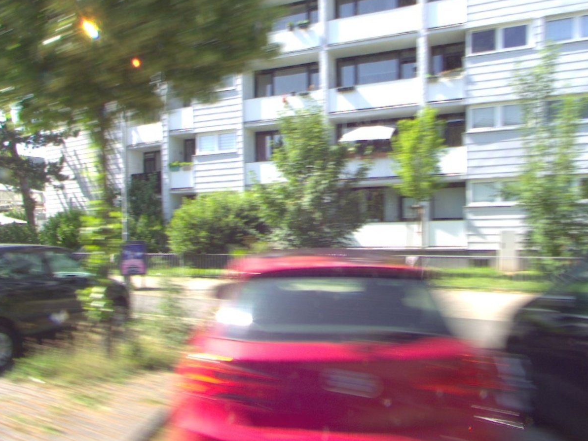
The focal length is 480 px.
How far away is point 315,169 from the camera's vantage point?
14.5 m

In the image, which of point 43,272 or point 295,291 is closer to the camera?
point 295,291

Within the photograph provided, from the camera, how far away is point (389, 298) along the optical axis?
113 inches

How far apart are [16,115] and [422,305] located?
16.5 feet

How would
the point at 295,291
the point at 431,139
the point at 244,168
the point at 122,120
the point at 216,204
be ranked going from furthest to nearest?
the point at 244,168 → the point at 216,204 → the point at 431,139 → the point at 122,120 → the point at 295,291

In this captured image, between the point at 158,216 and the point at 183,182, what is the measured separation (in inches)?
77.5

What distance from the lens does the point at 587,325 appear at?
3088 mm

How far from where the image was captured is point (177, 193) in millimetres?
23047

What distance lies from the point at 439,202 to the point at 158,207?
41.0 feet

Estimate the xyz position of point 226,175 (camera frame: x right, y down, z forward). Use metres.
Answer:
(-2.99, -1.93, 21.81)

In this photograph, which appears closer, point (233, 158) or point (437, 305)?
point (437, 305)

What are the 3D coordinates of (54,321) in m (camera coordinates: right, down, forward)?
(-3.31, 1.34, 6.69)

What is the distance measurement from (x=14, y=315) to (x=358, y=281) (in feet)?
17.4

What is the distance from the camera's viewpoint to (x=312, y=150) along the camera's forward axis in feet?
49.3

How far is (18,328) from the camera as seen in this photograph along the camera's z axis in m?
6.12

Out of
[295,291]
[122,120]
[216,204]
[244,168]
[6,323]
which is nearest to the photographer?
[295,291]

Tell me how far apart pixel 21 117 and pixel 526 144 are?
13.1m

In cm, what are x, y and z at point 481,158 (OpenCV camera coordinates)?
(685, -216, 1765)

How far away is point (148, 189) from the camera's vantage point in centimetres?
2350

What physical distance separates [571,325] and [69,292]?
6268 millimetres

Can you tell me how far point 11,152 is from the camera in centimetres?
2711

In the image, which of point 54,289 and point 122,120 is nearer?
point 122,120

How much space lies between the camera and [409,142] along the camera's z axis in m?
14.3
